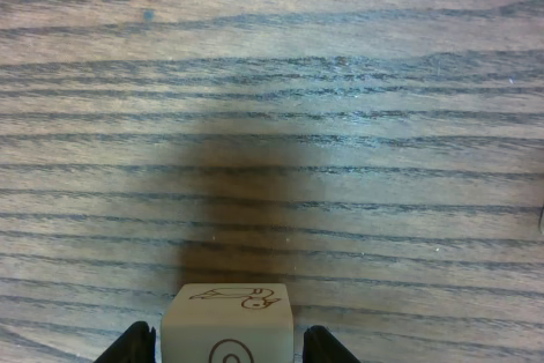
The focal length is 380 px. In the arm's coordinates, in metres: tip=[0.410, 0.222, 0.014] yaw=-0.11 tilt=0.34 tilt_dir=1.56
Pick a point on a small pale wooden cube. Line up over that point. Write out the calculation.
Small pale wooden cube: at (223, 335)
Going straight down, the gripper lands at: (237, 344)
Error right in the image ≈ -0.002 m
Error up in the image ≈ 0.009 m
Image right, in the arm's axes = (cos(yaw), sin(yaw)) = (cos(-0.11), sin(-0.11)) = (0.994, -0.110)
Image up, in the arm's axes = (-sin(yaw), cos(yaw)) = (0.110, 0.994)
Move = error right × image right + error up × image up = -0.002 × (0.994, -0.110) + 0.009 × (0.110, 0.994) = (-0.001, 0.009) m
Target = tip + move = (0.410, 0.222) + (-0.001, 0.009) = (0.409, 0.231) m
Length of the move = √((-0.001)² + 0.009²) = 0.009 m
Lined up before the move (within 0.02 m)? 0.009 < 0.02, so yes
